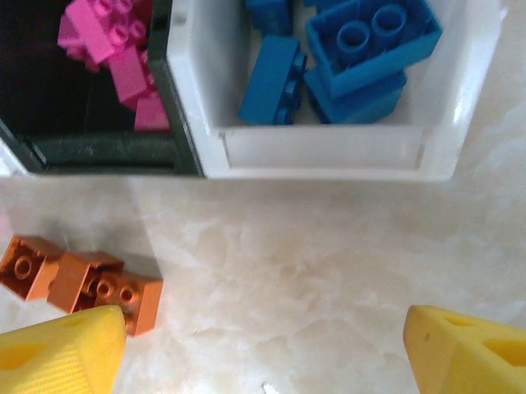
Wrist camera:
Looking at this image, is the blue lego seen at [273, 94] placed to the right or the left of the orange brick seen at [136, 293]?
right

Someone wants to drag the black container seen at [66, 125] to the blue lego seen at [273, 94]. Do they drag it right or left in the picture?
right

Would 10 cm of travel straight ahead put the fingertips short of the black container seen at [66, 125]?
Yes

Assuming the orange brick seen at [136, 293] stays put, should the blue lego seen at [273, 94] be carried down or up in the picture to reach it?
down

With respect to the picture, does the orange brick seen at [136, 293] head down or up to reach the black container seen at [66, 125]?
up

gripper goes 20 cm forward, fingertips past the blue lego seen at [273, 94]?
Yes

